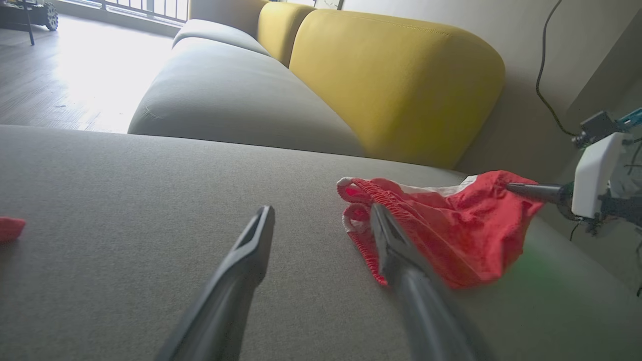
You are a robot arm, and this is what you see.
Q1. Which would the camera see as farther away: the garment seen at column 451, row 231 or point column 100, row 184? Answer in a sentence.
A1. My answer is the garment seen at column 451, row 231.

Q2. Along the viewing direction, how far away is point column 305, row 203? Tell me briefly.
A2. 293 mm from the camera.

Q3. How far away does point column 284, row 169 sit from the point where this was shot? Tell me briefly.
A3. About 352 mm.

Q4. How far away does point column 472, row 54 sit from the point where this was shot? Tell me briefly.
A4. Close to 601 mm.

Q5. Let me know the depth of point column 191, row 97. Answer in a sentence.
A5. Its depth is about 540 mm.

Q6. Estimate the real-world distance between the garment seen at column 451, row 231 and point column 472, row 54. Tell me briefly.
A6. Estimated: 544 mm.

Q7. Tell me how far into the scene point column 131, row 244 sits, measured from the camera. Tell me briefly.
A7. Approximately 187 mm.

